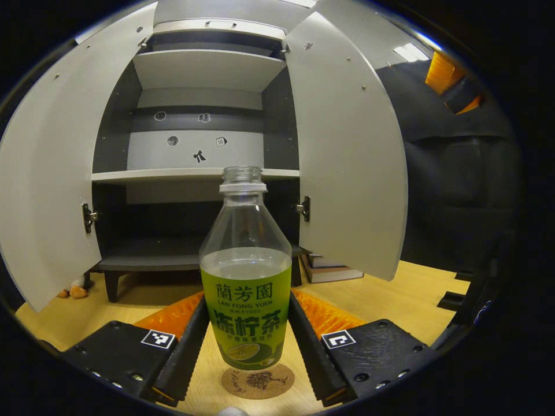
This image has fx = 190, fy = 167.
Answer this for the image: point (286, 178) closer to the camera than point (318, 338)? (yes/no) No.
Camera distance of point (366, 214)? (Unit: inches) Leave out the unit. 10.3
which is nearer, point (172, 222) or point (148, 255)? point (148, 255)
